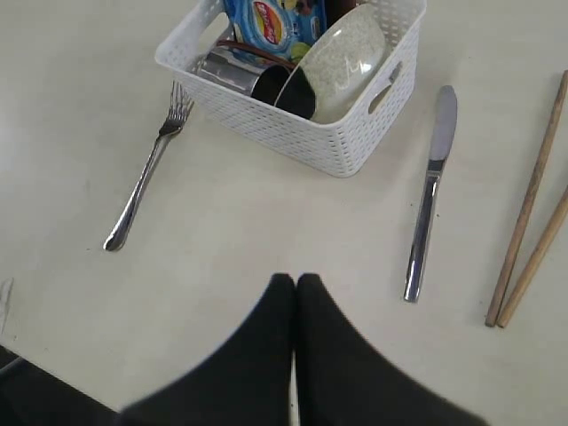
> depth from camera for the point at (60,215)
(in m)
0.48 m
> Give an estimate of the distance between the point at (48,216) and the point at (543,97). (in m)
0.51 m
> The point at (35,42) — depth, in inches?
26 in
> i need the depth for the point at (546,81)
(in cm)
39 cm
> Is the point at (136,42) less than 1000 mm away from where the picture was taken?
Yes
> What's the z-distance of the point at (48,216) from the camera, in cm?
48 cm
